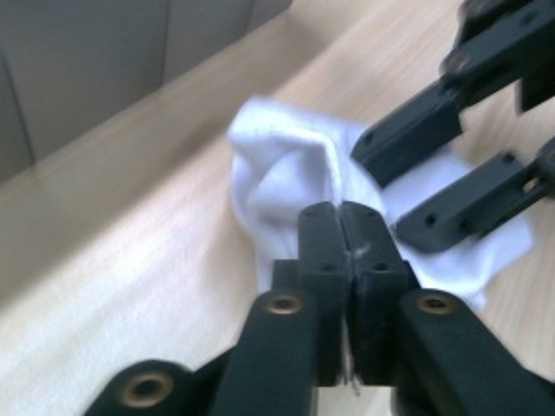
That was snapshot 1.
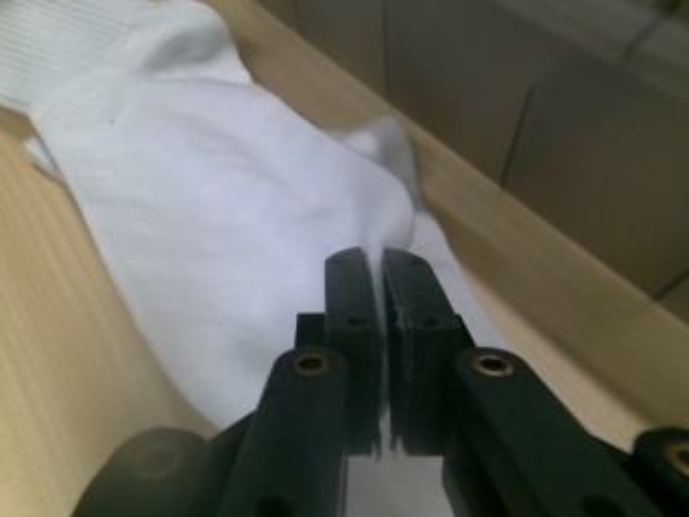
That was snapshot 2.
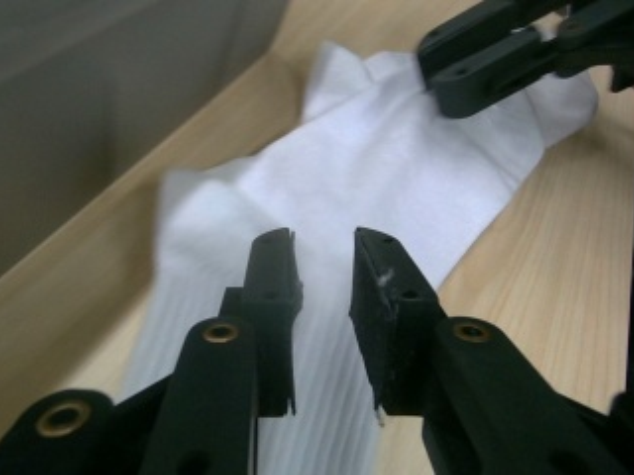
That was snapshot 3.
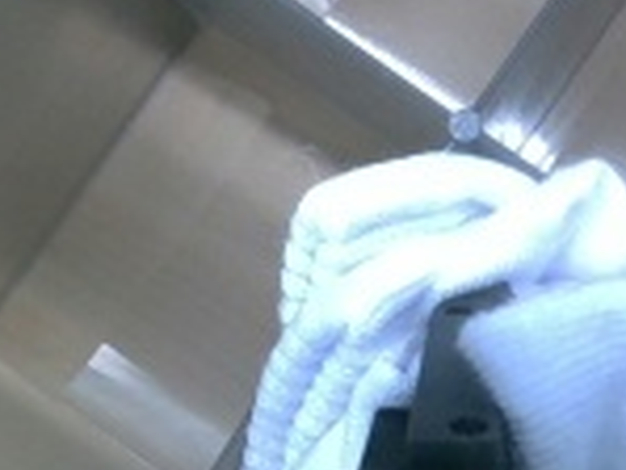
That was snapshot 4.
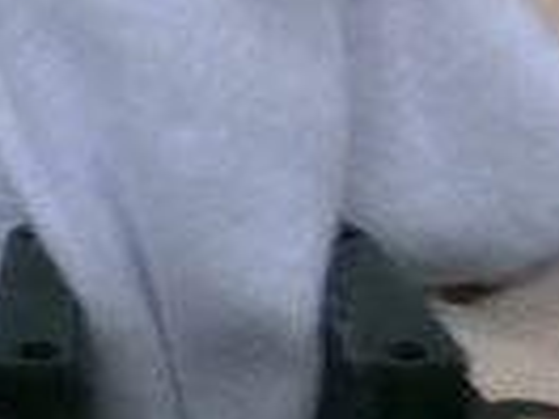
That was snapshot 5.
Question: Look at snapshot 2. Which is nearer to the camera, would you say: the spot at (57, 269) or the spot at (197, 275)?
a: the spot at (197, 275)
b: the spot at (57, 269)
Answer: a

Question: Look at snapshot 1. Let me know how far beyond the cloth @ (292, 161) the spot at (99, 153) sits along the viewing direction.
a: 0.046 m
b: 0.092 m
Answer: a

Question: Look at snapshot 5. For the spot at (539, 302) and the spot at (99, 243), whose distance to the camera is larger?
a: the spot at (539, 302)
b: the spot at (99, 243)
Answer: a

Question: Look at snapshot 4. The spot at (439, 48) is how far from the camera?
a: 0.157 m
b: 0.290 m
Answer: a

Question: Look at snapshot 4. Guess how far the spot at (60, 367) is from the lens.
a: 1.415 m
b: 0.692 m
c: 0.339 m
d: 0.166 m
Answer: d

